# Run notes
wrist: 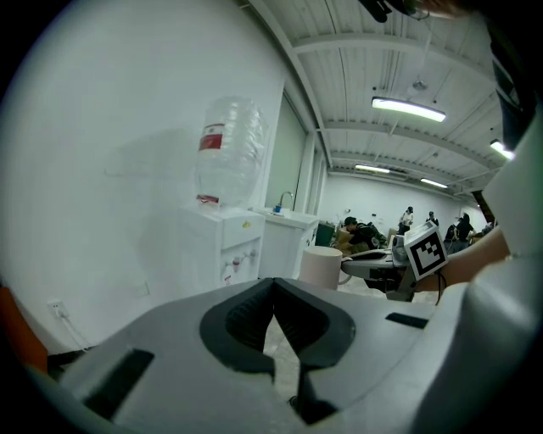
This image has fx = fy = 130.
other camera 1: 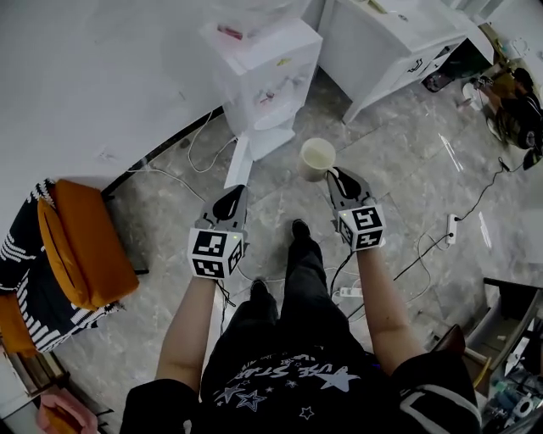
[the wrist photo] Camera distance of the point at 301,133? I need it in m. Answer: 2.3 meters
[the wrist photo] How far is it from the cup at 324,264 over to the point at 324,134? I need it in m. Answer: 3.3 meters
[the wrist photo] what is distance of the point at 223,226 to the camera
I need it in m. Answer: 0.4 meters
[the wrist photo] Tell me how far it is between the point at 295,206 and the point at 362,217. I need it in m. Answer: 3.5 meters
